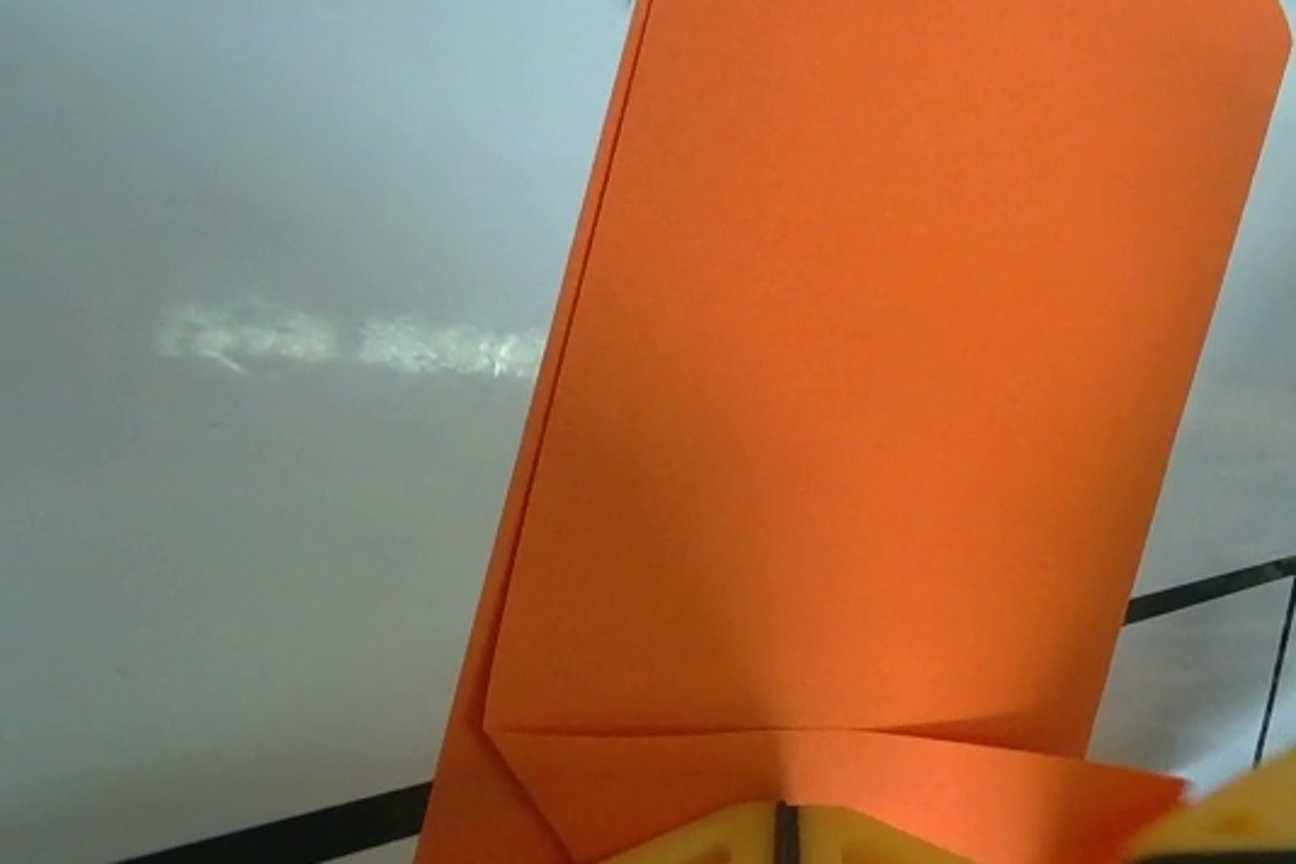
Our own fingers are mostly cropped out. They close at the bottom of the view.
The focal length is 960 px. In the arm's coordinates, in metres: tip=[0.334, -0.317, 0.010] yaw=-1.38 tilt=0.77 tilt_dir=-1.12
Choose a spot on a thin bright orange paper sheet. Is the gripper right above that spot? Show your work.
Thin bright orange paper sheet: pixel (930, 158)
Going straight down, the gripper lands at: (769, 841)
Gap right in the image ≈ 0.020 m
Gap up in the image ≈ 0.064 m
Image right, in the arm's axes = (cos(yaw), sin(yaw)) = (cos(-1.38), sin(-1.38)) = (0.190, -0.982)
Image up, in the arm's axes = (-sin(yaw), cos(yaw)) = (0.982, 0.190)
Move = gap right × image right + gap up × image up = 0.020 × (0.190, -0.982) + 0.064 × (0.982, 0.190) = (0.067, -0.007) m
New position = tip + move = (0.334, -0.317) + (0.067, -0.007) = (0.401, -0.324) m
Length of the move = √(0.067² + (-0.007)²) = 0.067 m
Lined up (within 0.02 m)? 0.067 ≥ 0.02, so no
